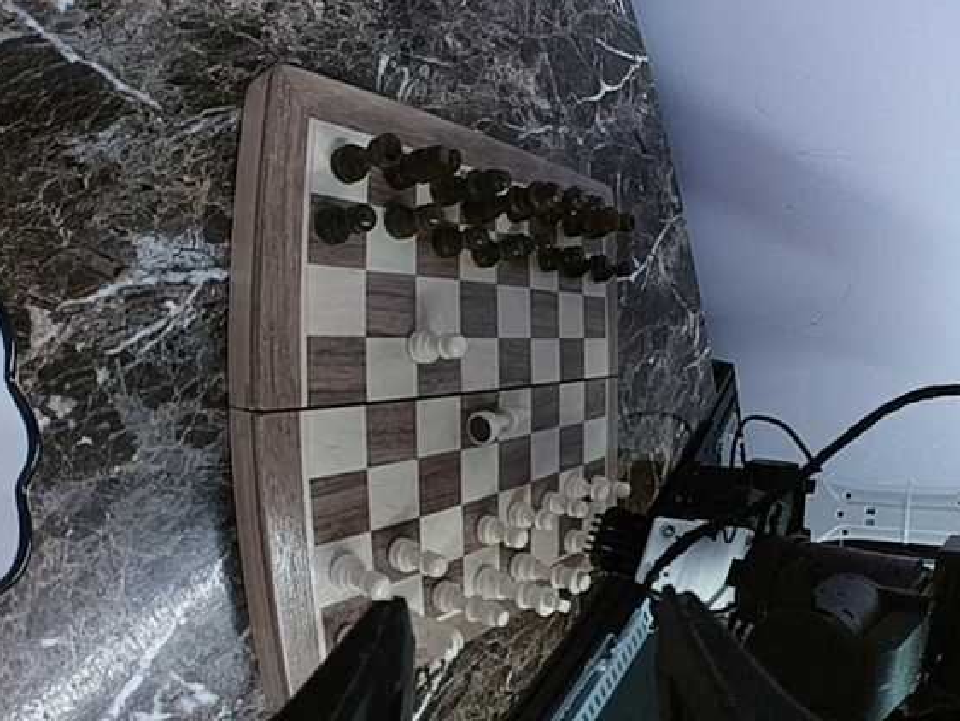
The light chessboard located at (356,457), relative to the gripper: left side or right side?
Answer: Left.
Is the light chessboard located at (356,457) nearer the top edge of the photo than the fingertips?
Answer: Yes.
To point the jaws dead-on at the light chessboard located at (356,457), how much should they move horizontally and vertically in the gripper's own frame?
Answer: Left: 7.5 cm; down: 6.9 cm.
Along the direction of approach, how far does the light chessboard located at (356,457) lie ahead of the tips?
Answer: 13.4 cm.
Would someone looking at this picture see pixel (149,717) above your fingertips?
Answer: No.
